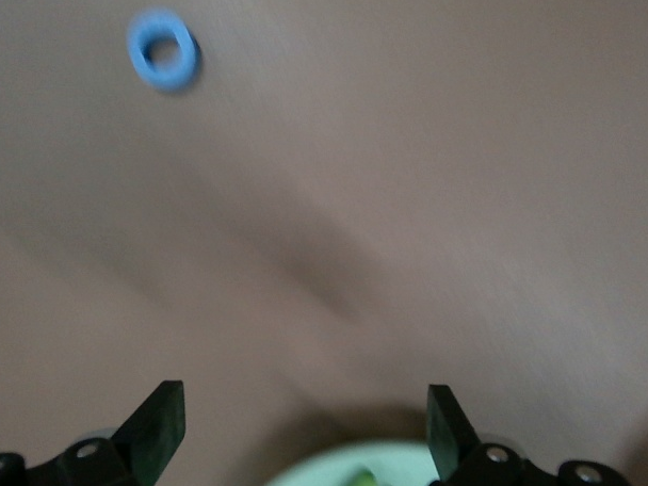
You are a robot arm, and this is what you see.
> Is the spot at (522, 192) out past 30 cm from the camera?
No.
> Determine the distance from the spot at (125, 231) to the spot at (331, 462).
Best guess: 16.3 cm.
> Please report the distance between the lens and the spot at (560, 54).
19.6 cm or so.
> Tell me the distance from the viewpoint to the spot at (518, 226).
About 20.8 cm from the camera.
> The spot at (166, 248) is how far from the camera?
Depth: 22.0 cm.
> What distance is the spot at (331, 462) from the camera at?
About 21.4 cm from the camera.
